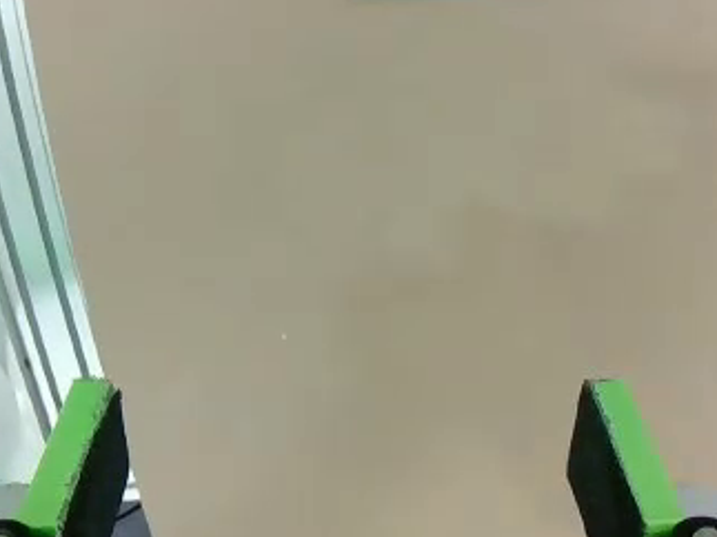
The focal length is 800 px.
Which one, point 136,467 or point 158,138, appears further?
point 136,467

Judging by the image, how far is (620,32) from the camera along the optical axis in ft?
1.22

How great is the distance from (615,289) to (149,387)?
0.858 feet

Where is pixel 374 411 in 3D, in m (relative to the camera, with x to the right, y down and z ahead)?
(0.009, 0.080, 0.448)

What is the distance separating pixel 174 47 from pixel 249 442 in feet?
0.73

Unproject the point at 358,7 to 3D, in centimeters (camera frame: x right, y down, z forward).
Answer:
(0.1, -12.1, 36.2)

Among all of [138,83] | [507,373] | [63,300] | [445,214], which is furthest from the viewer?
[63,300]

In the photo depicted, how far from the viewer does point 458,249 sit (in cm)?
41.2

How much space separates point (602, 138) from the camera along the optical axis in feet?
1.29

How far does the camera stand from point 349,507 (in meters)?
0.47

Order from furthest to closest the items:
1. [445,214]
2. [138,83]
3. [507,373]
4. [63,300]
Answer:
[63,300] → [507,373] → [445,214] → [138,83]

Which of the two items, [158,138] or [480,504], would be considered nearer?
[158,138]

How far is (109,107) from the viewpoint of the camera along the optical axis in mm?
375

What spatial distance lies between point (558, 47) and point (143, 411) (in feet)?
0.97

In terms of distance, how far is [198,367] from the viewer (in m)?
0.43

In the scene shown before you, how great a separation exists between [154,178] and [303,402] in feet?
0.49

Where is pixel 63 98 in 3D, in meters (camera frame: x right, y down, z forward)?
(-0.145, -0.082, 0.372)

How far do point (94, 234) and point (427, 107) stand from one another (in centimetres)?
18.1

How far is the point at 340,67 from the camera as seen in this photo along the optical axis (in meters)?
0.37

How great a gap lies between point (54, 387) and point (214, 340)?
23.9 centimetres

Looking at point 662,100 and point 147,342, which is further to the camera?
point 147,342

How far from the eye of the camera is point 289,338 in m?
0.43

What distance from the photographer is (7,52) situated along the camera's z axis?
0.50 meters
